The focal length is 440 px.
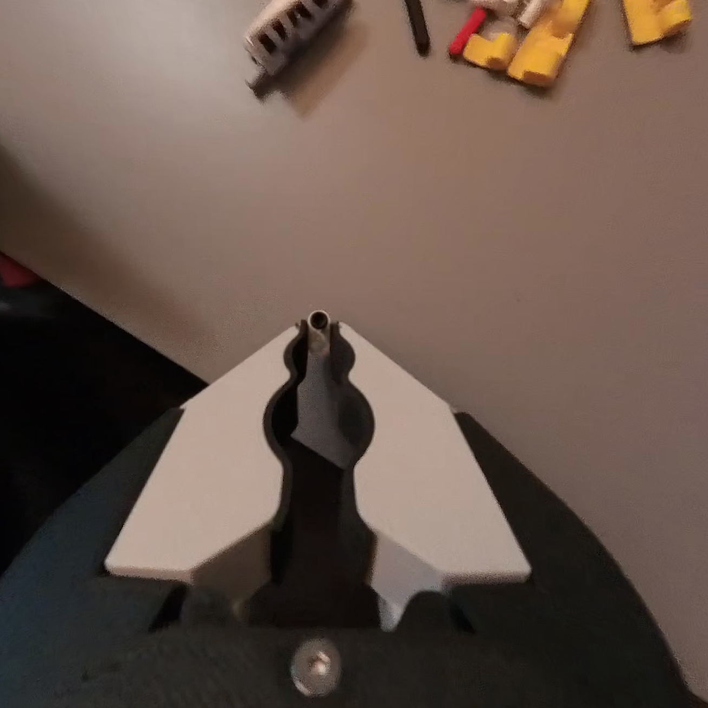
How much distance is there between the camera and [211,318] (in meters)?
0.17

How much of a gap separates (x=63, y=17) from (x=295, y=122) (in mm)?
110

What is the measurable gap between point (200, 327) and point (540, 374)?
0.13 m

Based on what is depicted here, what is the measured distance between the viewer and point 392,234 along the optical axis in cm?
16.3

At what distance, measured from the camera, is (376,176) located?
0.16 m

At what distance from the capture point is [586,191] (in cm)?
15.6

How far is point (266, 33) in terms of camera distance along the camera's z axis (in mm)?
145

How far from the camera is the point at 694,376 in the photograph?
153mm

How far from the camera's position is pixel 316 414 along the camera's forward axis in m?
0.17

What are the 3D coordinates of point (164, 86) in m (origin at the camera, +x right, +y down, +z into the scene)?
(-0.076, -0.106, 0.170)

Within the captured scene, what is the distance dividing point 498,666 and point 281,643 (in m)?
0.03

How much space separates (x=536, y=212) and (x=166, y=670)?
162 millimetres

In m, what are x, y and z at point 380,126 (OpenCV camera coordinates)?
(0.008, -0.082, 0.162)

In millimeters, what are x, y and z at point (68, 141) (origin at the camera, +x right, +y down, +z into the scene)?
(-120, -88, 175)

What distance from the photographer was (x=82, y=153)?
6.87 inches

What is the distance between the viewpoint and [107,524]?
66 millimetres
